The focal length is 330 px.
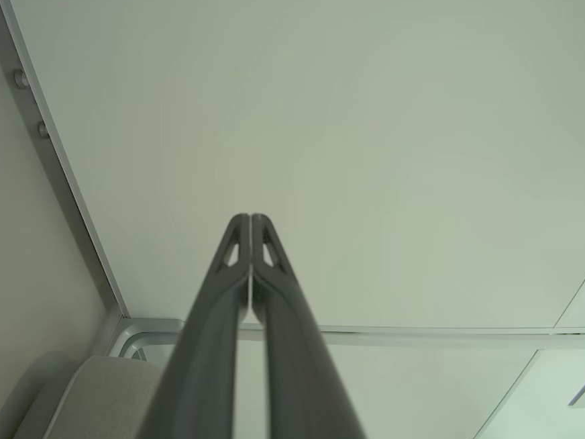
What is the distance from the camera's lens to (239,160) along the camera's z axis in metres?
0.62

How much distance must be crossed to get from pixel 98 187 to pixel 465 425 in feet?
4.61

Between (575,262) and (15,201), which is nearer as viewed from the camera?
(15,201)

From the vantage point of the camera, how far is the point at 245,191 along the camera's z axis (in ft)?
2.16

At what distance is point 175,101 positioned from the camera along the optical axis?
54.3cm

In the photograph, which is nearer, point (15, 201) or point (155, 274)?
point (15, 201)

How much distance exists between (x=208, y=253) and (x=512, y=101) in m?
0.64

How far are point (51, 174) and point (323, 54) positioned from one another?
2.052 ft

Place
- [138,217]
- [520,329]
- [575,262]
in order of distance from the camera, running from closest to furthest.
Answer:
[138,217] → [575,262] → [520,329]

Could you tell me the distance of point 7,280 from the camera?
1.772ft

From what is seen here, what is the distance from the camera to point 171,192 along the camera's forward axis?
0.65 metres

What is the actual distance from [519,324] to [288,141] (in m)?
0.77

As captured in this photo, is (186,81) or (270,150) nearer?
(186,81)

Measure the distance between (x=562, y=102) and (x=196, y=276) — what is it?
77.7cm

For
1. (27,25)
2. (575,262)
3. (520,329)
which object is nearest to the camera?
(27,25)

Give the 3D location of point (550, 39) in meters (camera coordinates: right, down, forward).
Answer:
(0.375, -0.262, 0.507)

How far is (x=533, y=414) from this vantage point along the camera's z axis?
1.20 meters

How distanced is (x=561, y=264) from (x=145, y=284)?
958 mm

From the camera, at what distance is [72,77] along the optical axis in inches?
19.97

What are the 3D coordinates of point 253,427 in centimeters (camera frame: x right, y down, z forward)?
(-14.1, 77.9, 123.5)

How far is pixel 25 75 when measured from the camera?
1.756 ft

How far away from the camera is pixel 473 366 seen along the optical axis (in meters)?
1.03

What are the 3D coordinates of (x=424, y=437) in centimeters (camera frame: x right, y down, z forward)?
(48.2, 80.0, 128.8)
